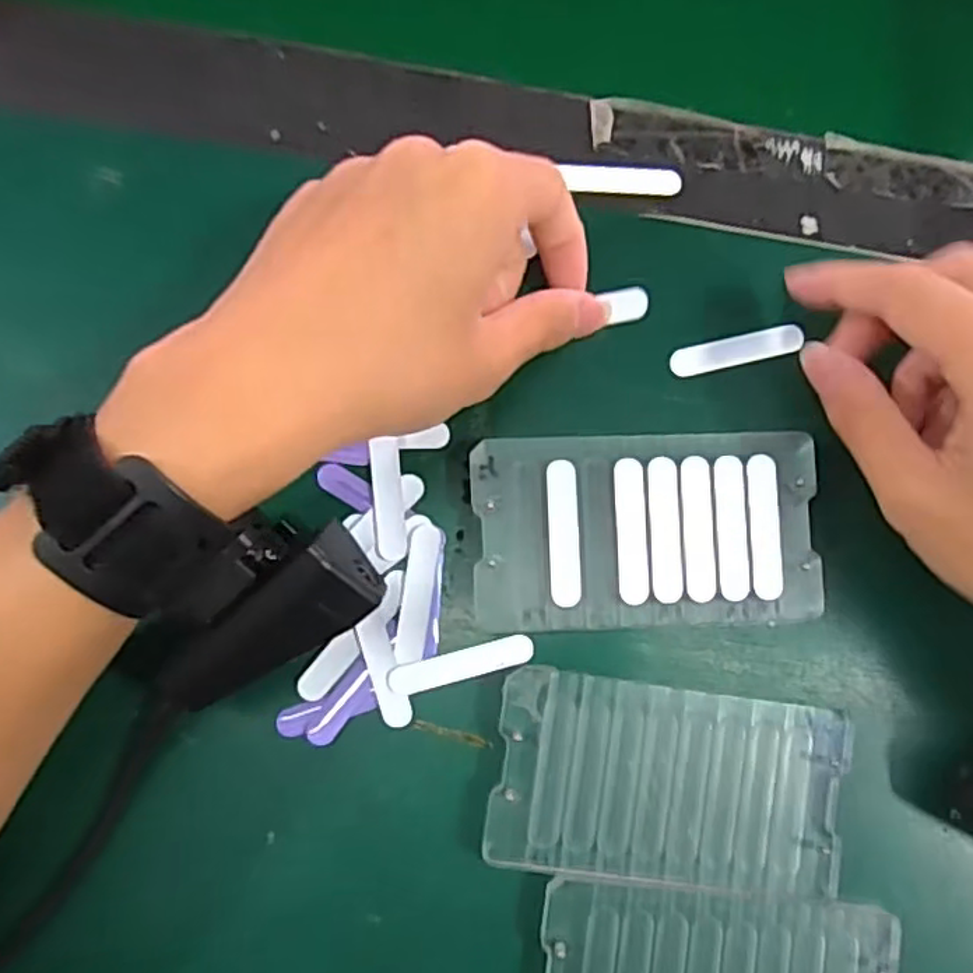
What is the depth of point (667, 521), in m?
0.278
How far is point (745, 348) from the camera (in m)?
0.295
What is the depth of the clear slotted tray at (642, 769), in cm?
27.7
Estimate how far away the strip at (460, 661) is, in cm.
28.2
